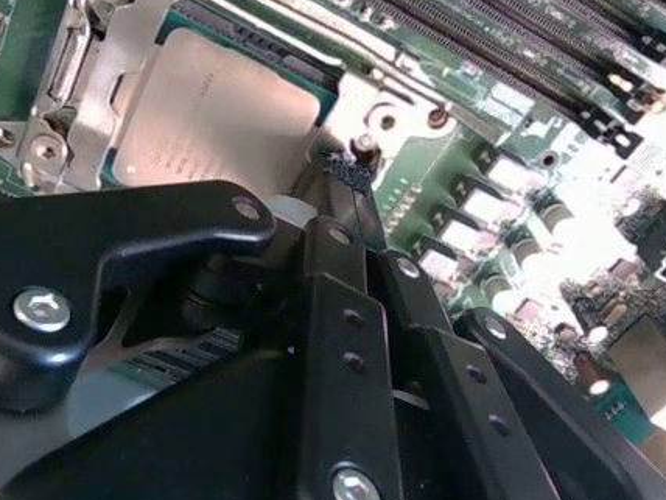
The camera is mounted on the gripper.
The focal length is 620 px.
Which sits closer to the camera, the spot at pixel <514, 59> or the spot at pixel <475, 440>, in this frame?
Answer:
spot at pixel <475, 440>
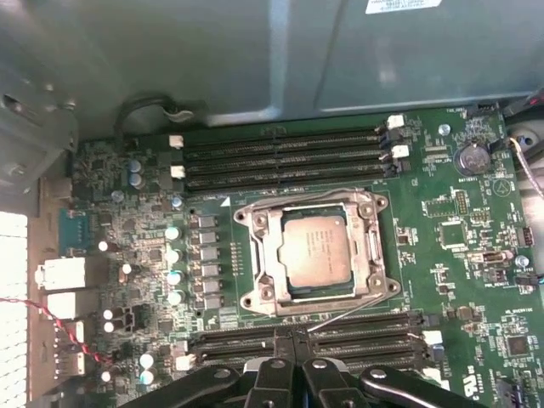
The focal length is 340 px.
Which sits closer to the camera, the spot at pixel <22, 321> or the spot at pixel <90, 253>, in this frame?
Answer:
spot at pixel <22, 321>
